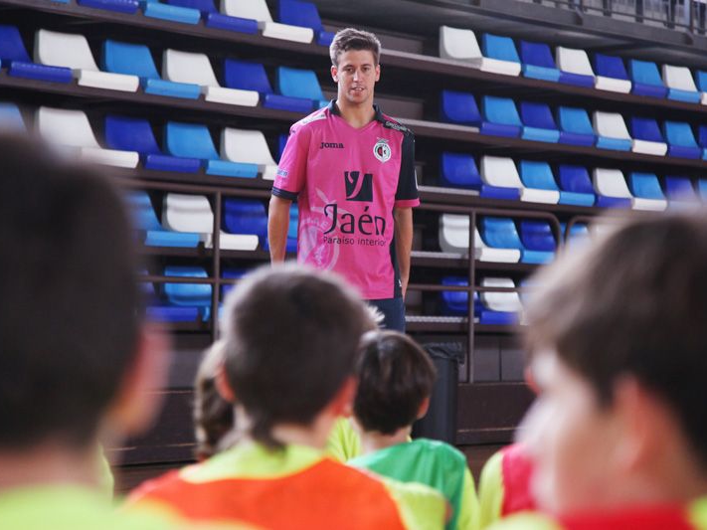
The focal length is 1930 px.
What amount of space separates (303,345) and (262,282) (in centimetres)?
10

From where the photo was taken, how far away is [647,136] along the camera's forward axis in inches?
492

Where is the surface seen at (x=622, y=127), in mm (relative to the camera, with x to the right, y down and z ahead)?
(1703, -867, 12229)

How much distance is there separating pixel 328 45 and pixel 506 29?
7.29ft

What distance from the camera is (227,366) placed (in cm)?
215

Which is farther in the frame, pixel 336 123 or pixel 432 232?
pixel 432 232

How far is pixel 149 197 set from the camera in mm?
9426

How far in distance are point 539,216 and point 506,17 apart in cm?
171

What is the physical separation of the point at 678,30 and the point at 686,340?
1238cm

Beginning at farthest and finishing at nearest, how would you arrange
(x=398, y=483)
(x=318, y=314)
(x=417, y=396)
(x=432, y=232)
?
(x=432, y=232) → (x=417, y=396) → (x=398, y=483) → (x=318, y=314)

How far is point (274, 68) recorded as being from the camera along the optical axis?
34.4ft

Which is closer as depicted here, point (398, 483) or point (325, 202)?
point (398, 483)

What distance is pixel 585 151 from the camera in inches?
459

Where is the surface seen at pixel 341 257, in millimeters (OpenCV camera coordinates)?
(-37, -24, 5915)

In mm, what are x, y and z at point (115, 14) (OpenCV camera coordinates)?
(-1073, -1132, 8722)

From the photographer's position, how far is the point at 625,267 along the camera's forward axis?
42.3 inches

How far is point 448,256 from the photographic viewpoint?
10.4 m

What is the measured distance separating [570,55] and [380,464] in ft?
30.3

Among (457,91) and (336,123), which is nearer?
(336,123)

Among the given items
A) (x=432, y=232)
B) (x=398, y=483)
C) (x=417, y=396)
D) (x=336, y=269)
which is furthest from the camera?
(x=432, y=232)

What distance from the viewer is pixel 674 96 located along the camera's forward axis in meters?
12.5

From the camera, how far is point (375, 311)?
586 cm

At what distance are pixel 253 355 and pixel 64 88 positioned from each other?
662 centimetres
